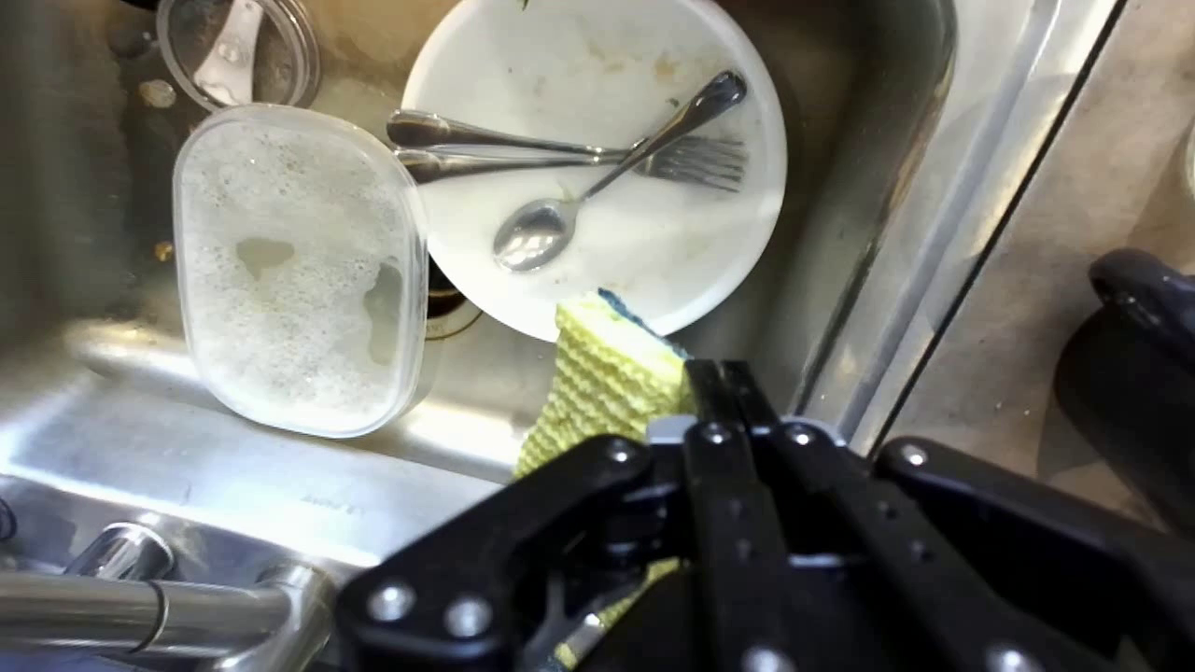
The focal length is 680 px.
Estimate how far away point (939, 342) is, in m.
0.289
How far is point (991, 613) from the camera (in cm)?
7.5
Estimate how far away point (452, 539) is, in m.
0.096
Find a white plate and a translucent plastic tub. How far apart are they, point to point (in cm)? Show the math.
White plate: pixel (574, 71), depth ≈ 37.8 cm
Translucent plastic tub: pixel (301, 248), depth ≈ 40.5 cm
Offset in the image plane ≈ 18.8 cm
Depth offset = 40.5 − 37.8 = 2.7 cm
Total distance = √(offset in the image plane² + depth offset²) = √(18.8² + 2.7²) = 19.0 cm
